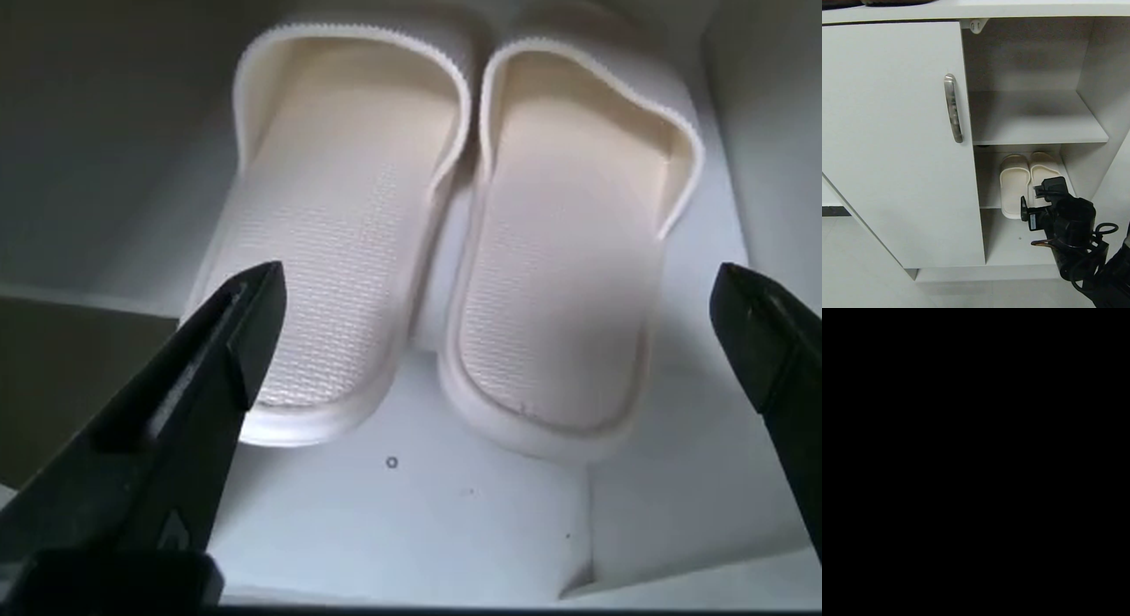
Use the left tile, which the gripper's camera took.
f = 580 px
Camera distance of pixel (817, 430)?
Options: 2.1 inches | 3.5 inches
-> 3.5 inches
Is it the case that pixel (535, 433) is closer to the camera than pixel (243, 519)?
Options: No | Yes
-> Yes
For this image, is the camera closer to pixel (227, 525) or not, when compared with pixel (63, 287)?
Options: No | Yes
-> No
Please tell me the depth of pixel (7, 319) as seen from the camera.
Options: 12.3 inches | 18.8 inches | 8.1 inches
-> 8.1 inches
